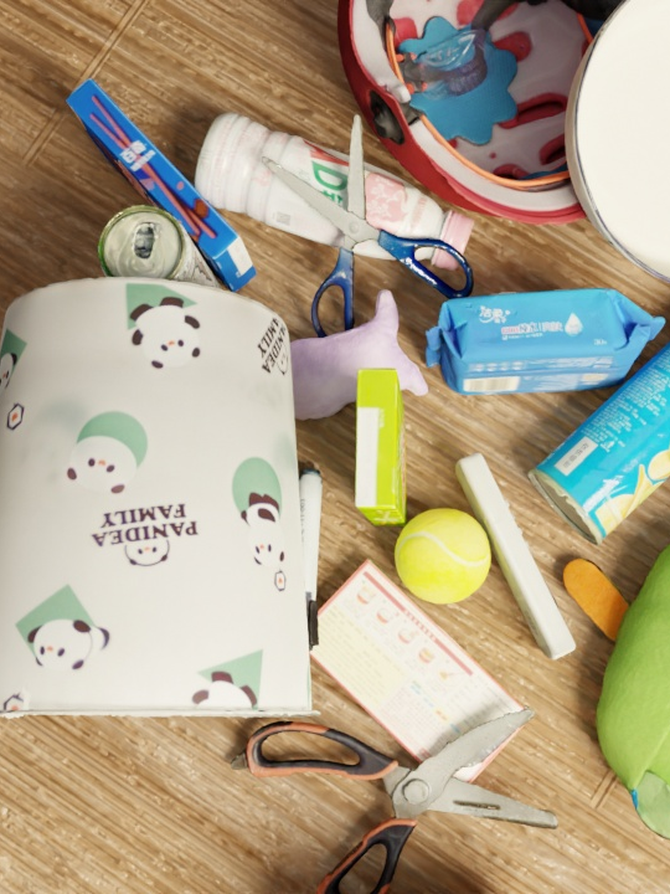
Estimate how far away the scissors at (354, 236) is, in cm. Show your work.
Opposite edges: (270, 158), (322, 335)
Real span across the view ≈ 12.8 cm
Apparent span = sqrt((322 - 270)^2 + (335 - 158)^2) = 184 px
Focal length ≈ 1140 px
Distance = focal length * real span / apparent span = 1140 * 12.8 / 184 = 79.3 cm
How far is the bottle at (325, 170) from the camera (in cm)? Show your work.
Opposite edges: (200, 150), (464, 249)
Real span across the view ≈ 20.3 cm
Apparent span = sqrt((464 - 200)^2 + (249 - 150)^2) = 282 px
Distance = focal length * real span / apparent span = 1140 * 20.3 / 282 = 82.1 cm
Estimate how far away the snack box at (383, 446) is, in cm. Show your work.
Opposite edges: (380, 368), (379, 525)
Real span across the view ≈ 10.3 cm
Apparent span = sqrt((380 - 379)^2 + (525 - 368)^2) = 157 px
Distance = focal length * real span / apparent span = 1140 * 10.3 / 157 = 74.8 cm
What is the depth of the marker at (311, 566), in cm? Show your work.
Opposite edges: (310, 464), (310, 647)
Real span across the view ≈ 12.7 cm
Apparent span = 647 - 464 = 183 px
Distance = focal length * real span / apparent span = 1140 * 12.7 / 183 = 79.1 cm
